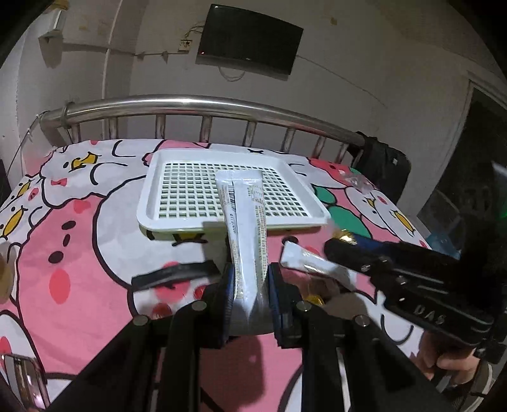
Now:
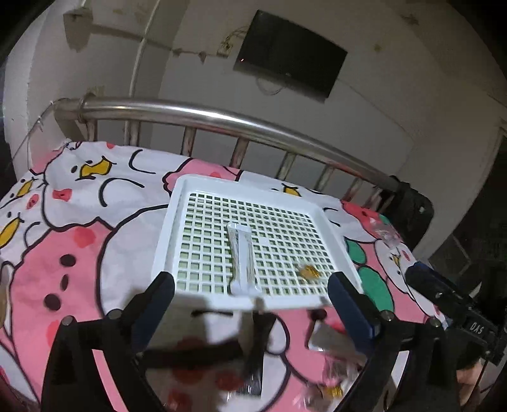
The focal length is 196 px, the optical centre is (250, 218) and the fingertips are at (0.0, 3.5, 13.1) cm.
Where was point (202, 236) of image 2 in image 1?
[178, 190]
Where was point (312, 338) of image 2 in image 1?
[283, 257]
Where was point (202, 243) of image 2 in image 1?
[177, 195]
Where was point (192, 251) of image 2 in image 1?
[169, 201]
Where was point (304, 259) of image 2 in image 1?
[270, 199]
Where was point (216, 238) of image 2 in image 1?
[190, 191]
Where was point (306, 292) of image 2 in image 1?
[274, 222]
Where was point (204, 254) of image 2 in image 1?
[180, 201]
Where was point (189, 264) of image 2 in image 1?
[168, 209]
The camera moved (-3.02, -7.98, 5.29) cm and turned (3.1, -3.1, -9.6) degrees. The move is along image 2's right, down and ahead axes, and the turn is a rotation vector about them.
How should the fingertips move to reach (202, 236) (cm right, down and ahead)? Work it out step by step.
In image 1: (178, 190)
Lens distortion: too large to triangulate
Depth ≈ 28.4 cm
Right of the camera ≈ -7.1 cm
Down from the camera ≈ 2.7 cm
From the fingertips = (right, down, depth) - fingertips = (-7.1, 2.7, 28.4) - (0.0, 3.5, 13.1) = (-7.1, -0.8, 15.3) cm
Between the fingers? no
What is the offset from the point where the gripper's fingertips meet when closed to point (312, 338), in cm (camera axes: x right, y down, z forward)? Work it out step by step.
In image 1: (283, 257)
Lens distortion: too large to triangulate
Depth ≈ 21.0 cm
Right of the camera ≈ 8.1 cm
Down from the camera ≈ 15.5 cm
From the fingertips = (right, down, depth) - fingertips = (8.1, 15.5, 21.0) - (0.0, 3.5, 13.1) = (8.1, 12.0, 7.9) cm
Between the fingers? no
